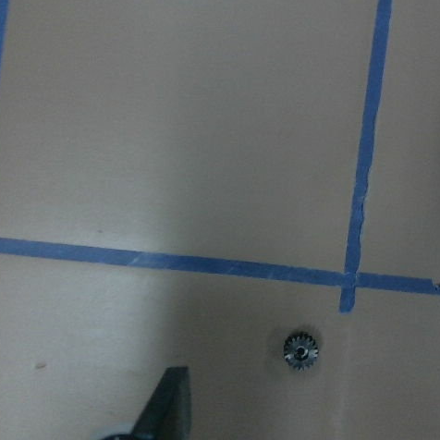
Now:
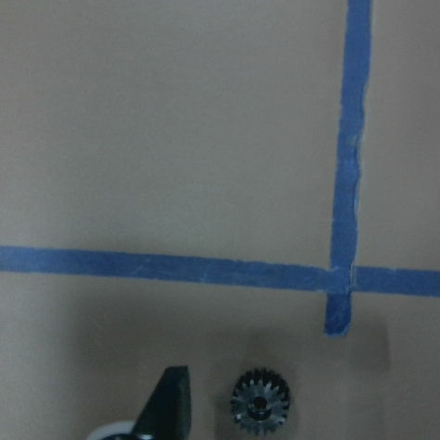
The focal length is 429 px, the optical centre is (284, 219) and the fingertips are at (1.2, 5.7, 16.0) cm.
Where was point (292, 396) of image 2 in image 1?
[318, 349]
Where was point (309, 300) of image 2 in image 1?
[331, 291]
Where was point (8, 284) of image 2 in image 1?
[149, 276]
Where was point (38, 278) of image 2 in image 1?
[168, 273]
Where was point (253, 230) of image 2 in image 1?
[300, 249]
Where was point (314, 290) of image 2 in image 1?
[334, 285]
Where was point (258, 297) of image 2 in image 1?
[301, 288]
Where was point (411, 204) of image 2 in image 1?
[392, 237]
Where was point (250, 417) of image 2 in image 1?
[296, 359]
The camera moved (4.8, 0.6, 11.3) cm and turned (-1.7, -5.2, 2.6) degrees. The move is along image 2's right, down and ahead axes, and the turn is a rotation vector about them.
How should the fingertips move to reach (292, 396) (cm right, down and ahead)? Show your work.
Match in image 1: (318, 349)
Lens distortion: small
Corrected for the turn = (318, 349) rotated by (1.7, 5.2, -2.6) degrees = (363, 334)
Parallax in x = 363 - 292 = 71 px
Pixels from centre = 363 - 284 = 79 px
Depth = (focal length × move right - pixels from centre × move ahead) / parallax = (429 × 4.8 - 79 × 11.3) / 71 = (2059.2 - 892.7) / 71 = 1166.5 / 71 = 16.4 cm
Right of the camera = (x - centre x) × depth / focal length = (292 - 284) × 16.4 / 429 = 0.3 cm
Down from the camera = (y - centre y) × depth / focal length = (396 - 219) × 16.4 / 429 = 6.8 cm
Offset = (right, down, depth) - fingertips = (0.3, 6.8, 16.4) - (1.2, 5.7, 16.0) = (-0.9, 1.1, 0.4) cm
Between the fingers? maybe
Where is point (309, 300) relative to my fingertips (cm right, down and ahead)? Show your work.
Match in image 1: (331, 291)
Lens distortion: small
Corrected for the turn = (331, 291) rotated by (1.7, 5.2, -2.6) degrees = (374, 276)
Parallax in x = 374 - 309 = 65 px
Pixels from centre = 374 - 284 = 90 px
Depth = (focal length × move right - pixels from centre × move ahead) / parallax = (429 × 4.8 - 90 × 11.3) / 65 = (2059.2 - 1017) / 65 = 1042.2 / 65 = 16.0 cm
Right of the camera = (x - centre x) × depth / focal length = (309 - 284) × 16.0 / 429 = 0.9 cm
Down from the camera = (y - centre y) × depth / focal length = (300 - 219) × 16.0 / 429 = 3.0 cm
Offset = (right, down, depth) - fingertips = (0.9, 3.0, 16.0) - (1.2, 5.7, 16.0) = (-0.3, -2.7, 0.0) cm
Between the fingers? no
